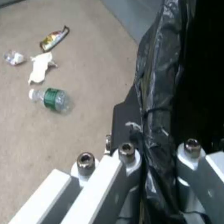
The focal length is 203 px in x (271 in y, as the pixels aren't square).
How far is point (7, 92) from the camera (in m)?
0.853
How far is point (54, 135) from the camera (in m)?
0.671
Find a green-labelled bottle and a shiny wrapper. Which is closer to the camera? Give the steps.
Green-labelled bottle: pixel (50, 99), depth ≈ 70.8 cm
Shiny wrapper: pixel (53, 38), depth ≈ 106.0 cm
Compare the depths: 70.8 < 106.0
Answer: green-labelled bottle
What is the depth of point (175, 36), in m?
0.107
